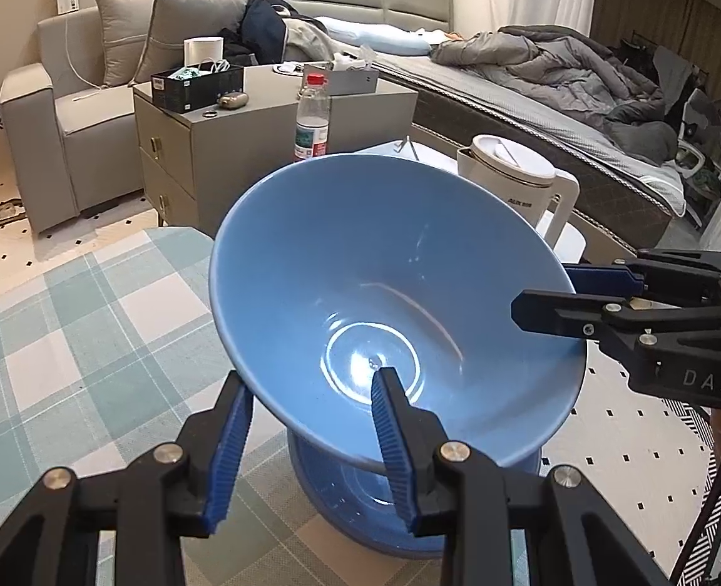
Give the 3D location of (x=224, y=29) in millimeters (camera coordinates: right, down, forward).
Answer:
(-511, -1059, 1199)

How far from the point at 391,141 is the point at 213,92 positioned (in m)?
0.562

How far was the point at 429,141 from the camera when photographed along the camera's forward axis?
1.509m

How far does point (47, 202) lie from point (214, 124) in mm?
798

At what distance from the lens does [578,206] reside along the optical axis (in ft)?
3.950

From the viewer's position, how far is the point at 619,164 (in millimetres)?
1043

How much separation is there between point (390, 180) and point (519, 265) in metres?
0.084

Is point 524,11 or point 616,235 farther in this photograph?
point 524,11

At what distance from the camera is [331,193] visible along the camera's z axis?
19.4 cm

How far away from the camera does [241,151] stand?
28.92 inches

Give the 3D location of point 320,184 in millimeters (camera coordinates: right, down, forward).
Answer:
(-20, -55, 188)

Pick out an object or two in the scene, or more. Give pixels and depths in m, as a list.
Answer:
- tablecloth [35, 364]: 0.270 m
- tilted glossy blue ceramic bowl [379, 314]: 0.221 m

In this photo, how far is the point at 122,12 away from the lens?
1007 mm

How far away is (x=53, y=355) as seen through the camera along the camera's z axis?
11.18 inches

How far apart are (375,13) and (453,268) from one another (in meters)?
2.677

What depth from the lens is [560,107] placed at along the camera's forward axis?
1.551 metres

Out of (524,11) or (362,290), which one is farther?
(524,11)

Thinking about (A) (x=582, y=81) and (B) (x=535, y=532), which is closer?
(B) (x=535, y=532)
